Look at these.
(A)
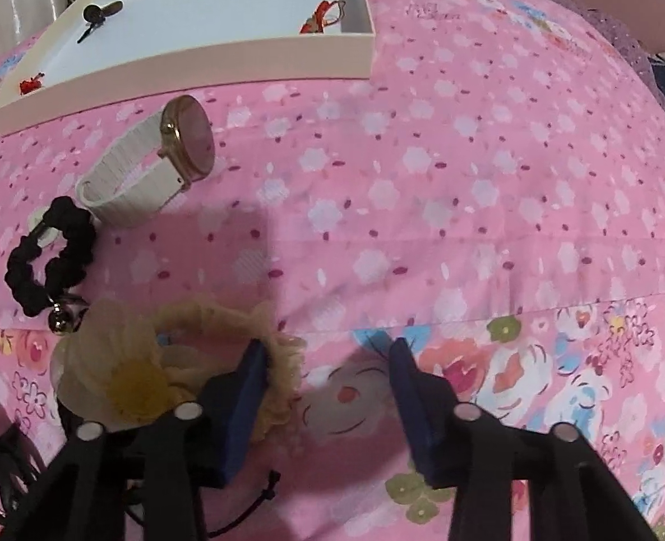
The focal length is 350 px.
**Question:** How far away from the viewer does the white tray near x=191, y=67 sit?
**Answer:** 6.9 inches

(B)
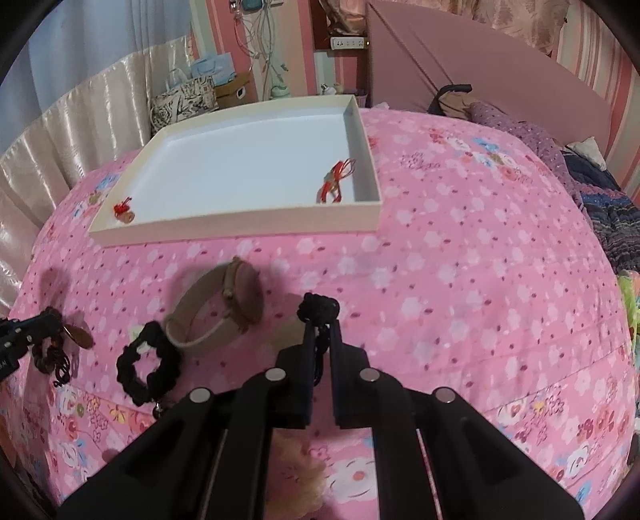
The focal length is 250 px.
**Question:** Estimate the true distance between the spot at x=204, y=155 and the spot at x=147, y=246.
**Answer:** 6.3 inches

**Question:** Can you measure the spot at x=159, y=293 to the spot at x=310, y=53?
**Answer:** 45.5 inches

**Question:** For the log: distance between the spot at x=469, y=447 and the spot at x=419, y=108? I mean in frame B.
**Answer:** 47.0 inches

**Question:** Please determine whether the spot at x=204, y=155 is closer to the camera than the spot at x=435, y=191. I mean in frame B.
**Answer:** No

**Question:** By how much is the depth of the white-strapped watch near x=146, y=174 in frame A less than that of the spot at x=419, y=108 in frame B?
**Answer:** 29.6 inches

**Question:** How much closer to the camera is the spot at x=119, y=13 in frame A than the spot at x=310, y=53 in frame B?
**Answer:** 22.1 inches

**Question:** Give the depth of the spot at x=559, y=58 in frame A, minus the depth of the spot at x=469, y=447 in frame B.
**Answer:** 6.7 inches

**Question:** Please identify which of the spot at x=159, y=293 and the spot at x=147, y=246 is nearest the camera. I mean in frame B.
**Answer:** The spot at x=159, y=293

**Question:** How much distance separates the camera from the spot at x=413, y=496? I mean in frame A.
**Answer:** 4.3 inches

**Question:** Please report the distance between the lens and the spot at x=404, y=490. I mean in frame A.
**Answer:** 4.4 inches

